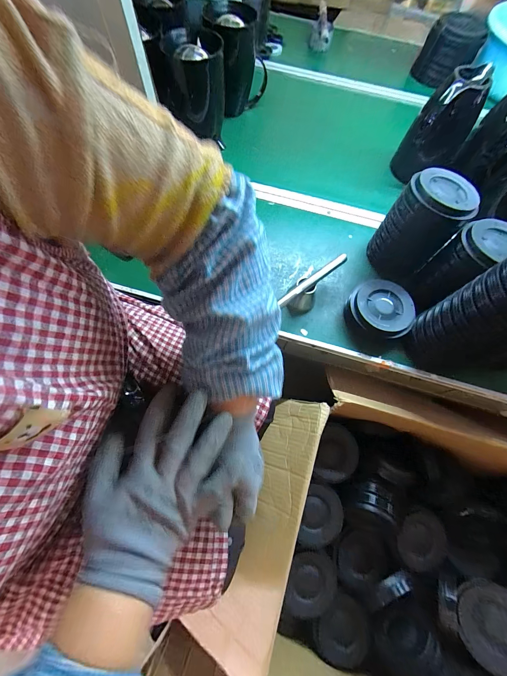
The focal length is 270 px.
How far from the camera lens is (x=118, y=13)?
1.344 ft

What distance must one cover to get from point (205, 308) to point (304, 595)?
2.117 feet

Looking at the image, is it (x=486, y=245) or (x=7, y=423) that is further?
(x=486, y=245)

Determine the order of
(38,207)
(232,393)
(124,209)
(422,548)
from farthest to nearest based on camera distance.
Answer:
1. (422,548)
2. (232,393)
3. (124,209)
4. (38,207)

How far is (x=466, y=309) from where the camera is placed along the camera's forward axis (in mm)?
418

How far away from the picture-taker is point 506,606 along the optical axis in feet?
1.534

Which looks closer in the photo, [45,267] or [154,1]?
[45,267]

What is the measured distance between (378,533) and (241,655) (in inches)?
13.08

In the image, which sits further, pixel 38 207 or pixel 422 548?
pixel 422 548

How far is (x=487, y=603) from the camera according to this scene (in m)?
0.480

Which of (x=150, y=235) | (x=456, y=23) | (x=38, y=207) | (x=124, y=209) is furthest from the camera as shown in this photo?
(x=456, y=23)

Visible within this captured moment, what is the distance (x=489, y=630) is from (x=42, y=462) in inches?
29.48

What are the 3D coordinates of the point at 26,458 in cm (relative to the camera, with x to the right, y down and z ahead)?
(-15.5, 8.2, 18.1)

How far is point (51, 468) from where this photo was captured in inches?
7.54

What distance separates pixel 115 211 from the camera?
16.9 centimetres

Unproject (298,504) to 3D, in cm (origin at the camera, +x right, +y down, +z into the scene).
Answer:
(7.4, 27.4, 43.8)

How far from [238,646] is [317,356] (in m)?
0.509

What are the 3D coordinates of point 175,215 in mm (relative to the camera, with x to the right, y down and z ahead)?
(-56, -88, 192)

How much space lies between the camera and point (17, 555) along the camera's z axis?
182 mm

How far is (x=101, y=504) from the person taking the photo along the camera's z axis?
0.217 m

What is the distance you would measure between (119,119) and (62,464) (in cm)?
23.7

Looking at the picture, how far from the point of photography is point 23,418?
0.158 m

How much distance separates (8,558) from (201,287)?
0.748 feet
